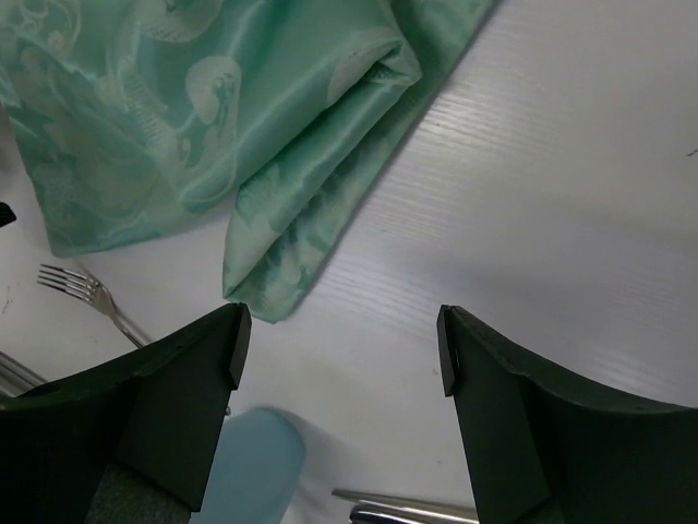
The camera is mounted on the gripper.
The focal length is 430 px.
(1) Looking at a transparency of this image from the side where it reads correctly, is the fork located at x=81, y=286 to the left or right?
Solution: left
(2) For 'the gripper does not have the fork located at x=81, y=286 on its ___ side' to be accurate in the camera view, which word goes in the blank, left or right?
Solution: right
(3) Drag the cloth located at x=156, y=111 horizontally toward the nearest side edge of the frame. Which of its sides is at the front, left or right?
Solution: left
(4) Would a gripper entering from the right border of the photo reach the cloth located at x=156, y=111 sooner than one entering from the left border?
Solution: no
